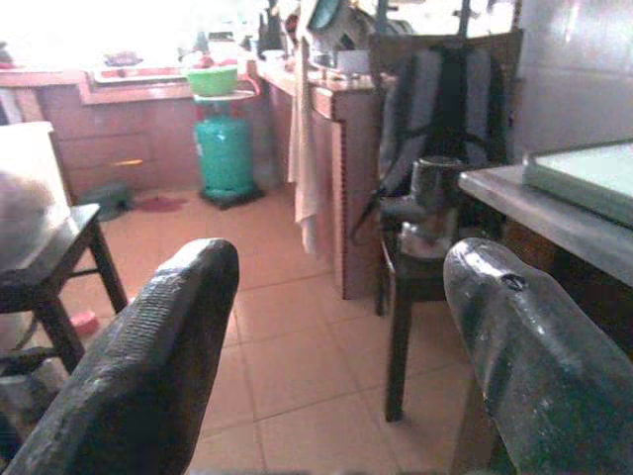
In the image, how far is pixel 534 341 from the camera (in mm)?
65

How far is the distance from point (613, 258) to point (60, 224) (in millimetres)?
1079

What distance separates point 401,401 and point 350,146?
0.668 m

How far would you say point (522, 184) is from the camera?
38.4 centimetres

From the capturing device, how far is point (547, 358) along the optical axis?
62 mm

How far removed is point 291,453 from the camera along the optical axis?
0.880 meters

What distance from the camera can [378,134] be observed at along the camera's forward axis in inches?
43.60

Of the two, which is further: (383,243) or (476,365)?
(383,243)

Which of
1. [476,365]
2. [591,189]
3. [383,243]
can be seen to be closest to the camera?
[476,365]

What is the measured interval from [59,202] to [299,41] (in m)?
0.759

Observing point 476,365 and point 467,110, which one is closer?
point 476,365

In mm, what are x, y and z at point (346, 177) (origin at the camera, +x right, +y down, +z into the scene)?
(75, -173, 1166)

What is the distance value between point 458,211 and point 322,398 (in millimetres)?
563

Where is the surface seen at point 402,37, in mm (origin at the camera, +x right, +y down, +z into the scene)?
(195, -480, 959)

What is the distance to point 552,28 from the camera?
3.217 feet

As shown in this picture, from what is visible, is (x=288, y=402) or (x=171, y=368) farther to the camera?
(x=288, y=402)

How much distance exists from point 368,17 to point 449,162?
521 millimetres

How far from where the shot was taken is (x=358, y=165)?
1.158 m

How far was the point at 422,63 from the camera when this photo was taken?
0.911m

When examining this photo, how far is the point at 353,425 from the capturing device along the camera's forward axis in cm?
93.8

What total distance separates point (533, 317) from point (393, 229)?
0.810 m

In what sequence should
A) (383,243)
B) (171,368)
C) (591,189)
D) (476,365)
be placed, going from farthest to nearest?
(383,243), (591,189), (476,365), (171,368)

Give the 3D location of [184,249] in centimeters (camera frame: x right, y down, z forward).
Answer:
(-2.9, 0.3, 8.7)
